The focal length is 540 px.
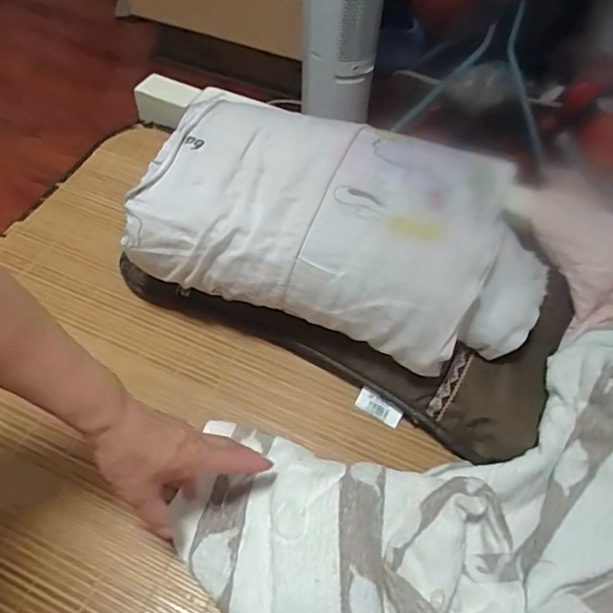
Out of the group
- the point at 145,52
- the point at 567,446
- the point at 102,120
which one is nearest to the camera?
the point at 567,446

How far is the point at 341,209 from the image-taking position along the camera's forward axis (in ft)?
1.730

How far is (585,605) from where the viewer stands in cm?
45.6

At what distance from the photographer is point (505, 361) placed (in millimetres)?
573

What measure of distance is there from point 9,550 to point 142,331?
249 mm

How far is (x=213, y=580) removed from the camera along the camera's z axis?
0.481 meters

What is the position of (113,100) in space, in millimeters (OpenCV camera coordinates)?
(-547, -586, 1504)

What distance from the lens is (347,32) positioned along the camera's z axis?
3.762ft

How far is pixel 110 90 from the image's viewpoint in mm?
1526

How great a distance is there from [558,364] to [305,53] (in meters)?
0.984

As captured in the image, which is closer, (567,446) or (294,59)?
(567,446)

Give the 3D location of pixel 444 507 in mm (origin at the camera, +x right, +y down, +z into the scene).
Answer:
(125, 180, 495)

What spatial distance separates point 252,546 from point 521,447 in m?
0.278

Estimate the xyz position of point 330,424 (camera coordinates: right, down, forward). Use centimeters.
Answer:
(2.6, 12.7, 59.1)

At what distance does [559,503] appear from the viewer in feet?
1.694

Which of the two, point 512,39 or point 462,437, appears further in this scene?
point 512,39

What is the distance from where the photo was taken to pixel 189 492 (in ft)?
1.715

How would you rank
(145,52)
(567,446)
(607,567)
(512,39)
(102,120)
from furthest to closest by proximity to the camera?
(145,52) → (102,120) → (512,39) → (567,446) → (607,567)

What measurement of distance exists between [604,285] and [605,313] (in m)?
0.057

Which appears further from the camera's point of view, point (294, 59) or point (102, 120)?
point (102, 120)

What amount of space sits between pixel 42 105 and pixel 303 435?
4.429 ft

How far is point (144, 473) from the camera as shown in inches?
16.65

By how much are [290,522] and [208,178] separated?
34.3 cm
